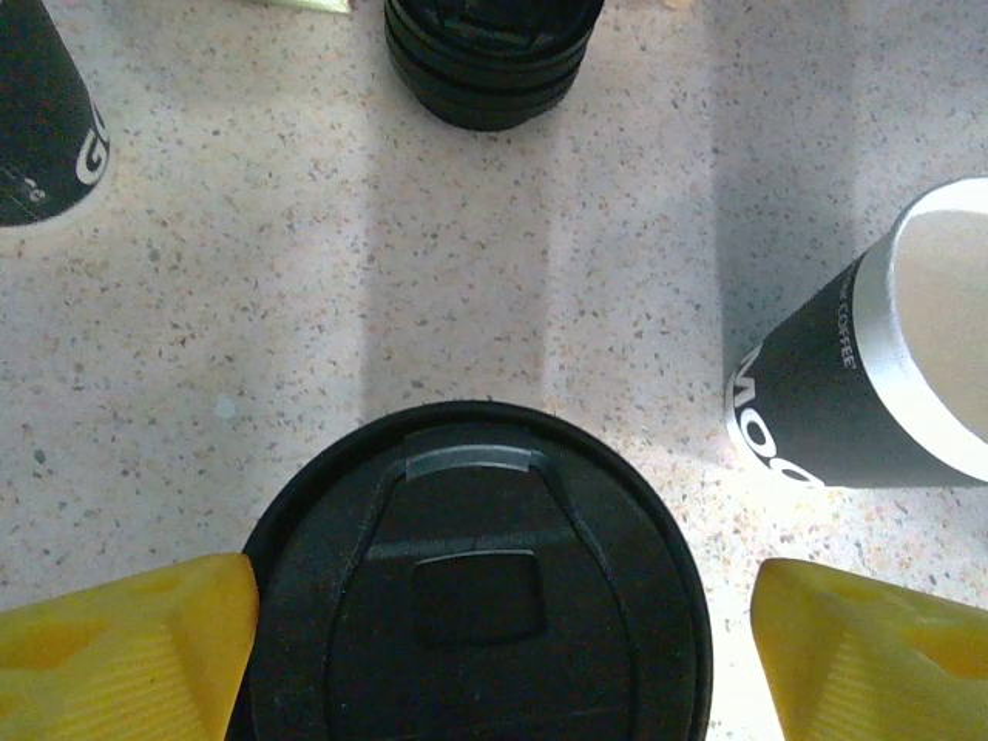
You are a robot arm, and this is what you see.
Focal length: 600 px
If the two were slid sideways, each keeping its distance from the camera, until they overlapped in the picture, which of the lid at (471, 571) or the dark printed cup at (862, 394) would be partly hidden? the dark printed cup
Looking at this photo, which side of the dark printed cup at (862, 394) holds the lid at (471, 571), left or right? left
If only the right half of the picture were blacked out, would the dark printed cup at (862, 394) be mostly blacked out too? yes
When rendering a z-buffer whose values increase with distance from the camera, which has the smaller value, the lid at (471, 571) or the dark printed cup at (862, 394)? the lid
